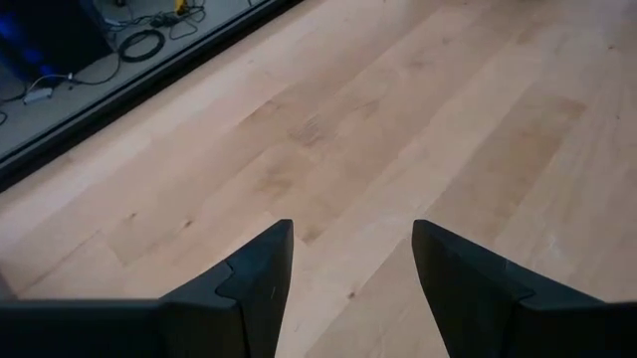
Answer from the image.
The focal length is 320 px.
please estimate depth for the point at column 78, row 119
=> 31.2 cm
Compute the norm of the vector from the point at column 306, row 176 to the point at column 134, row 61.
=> 217.7 cm
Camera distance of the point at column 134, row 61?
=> 197.0 cm
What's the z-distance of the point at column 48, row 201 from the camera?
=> 28.3 cm
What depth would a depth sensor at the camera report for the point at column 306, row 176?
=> 26.7 cm
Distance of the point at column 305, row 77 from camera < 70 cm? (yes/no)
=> Yes
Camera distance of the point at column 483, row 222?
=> 22.7 cm
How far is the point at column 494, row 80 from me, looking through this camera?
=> 30.7 cm
